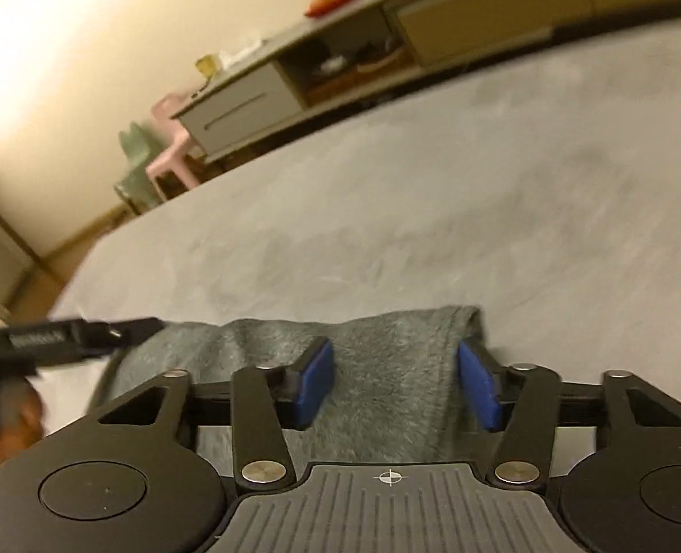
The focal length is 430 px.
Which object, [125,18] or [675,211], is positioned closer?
[675,211]

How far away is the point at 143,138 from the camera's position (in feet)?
7.471

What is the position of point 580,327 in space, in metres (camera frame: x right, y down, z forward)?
(0.114, 0.026, 0.182)

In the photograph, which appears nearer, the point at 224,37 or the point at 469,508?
the point at 469,508

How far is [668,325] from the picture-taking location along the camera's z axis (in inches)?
6.01

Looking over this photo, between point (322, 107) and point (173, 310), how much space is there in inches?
48.45

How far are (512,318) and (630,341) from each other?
0.064 metres

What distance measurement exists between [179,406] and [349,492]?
0.133 ft

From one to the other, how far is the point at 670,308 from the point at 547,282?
0.229ft

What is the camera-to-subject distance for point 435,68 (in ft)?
3.912

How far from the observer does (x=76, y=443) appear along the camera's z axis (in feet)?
0.206

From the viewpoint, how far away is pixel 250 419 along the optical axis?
0.253ft

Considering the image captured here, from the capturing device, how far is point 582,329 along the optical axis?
0.181 m

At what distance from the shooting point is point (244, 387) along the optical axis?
0.089 m

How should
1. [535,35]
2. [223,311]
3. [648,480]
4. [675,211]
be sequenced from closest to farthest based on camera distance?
[648,480], [675,211], [223,311], [535,35]

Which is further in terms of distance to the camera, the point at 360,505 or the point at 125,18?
the point at 125,18

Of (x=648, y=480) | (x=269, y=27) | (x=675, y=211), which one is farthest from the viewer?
(x=269, y=27)

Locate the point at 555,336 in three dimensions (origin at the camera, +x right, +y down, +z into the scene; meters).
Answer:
(0.103, 0.030, 0.187)

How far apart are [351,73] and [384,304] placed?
4.638ft

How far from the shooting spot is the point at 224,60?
1.750m

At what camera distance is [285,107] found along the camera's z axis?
1507 mm

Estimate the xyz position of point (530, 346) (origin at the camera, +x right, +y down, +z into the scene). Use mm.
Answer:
(92, 35, 192)

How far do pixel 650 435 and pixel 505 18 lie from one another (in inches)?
50.47
